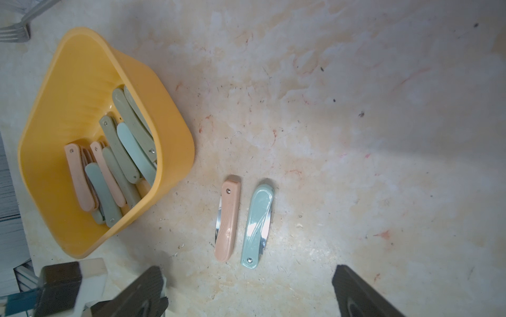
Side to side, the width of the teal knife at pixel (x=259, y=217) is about 1 in.
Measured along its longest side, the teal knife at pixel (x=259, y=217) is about 4 in.
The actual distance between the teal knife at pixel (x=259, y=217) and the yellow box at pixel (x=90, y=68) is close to 9 in.
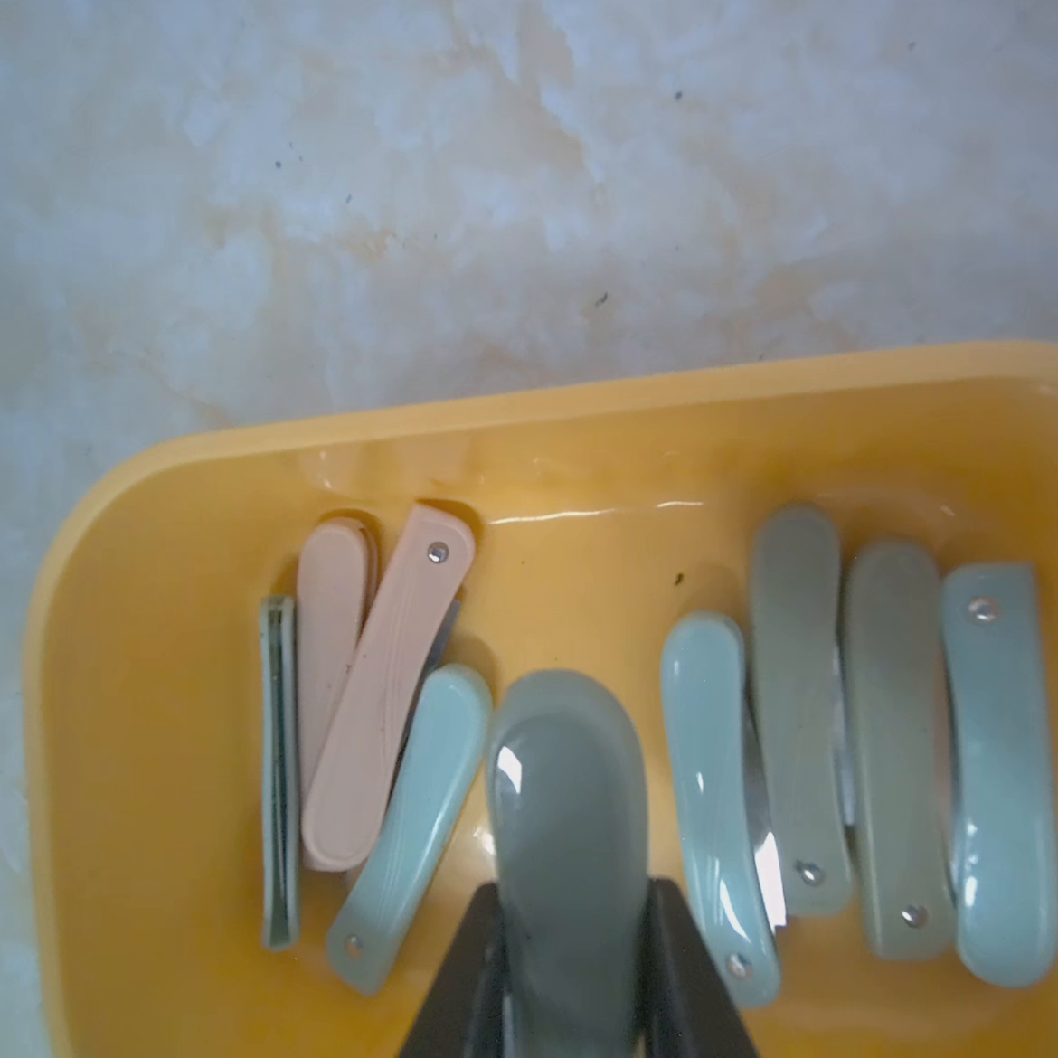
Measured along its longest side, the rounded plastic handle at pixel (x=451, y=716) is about 4 in.
